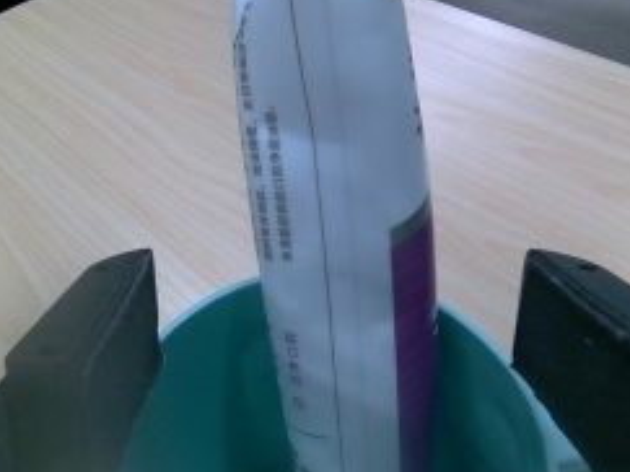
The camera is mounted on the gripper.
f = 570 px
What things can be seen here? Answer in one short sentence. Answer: There is a printed tube, a teal cup, a light wood-grain surface and two dark gripper fingers.
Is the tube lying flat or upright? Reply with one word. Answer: Upright
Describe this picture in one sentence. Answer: A white and purple tube with printed text stands in a teal cup on a light wood-grain surface, with dark gripper fingers on both sides.
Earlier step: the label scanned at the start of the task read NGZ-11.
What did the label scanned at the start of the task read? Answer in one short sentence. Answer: The scanned label read NGZ-11.
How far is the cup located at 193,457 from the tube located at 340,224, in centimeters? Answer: 8.1 centimeters.
